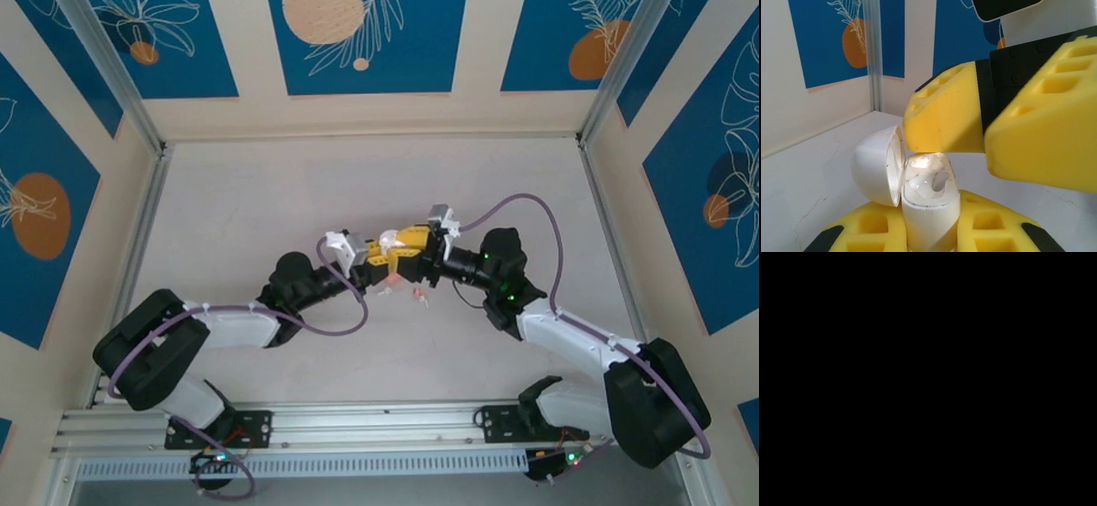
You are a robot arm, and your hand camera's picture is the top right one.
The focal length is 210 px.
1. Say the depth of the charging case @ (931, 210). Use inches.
Approx. 2.4 in.
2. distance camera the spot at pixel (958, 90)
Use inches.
Approx. 4.3 in.
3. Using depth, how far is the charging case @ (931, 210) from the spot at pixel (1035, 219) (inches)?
Approx. 14.3 in.
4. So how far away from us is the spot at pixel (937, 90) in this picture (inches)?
Approx. 4.3 in.
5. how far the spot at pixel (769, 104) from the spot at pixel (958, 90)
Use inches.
Approx. 21.8 in.
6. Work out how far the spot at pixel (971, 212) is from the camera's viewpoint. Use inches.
Approx. 2.7 in.
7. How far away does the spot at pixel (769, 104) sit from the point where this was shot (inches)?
Approx. 19.4 in.
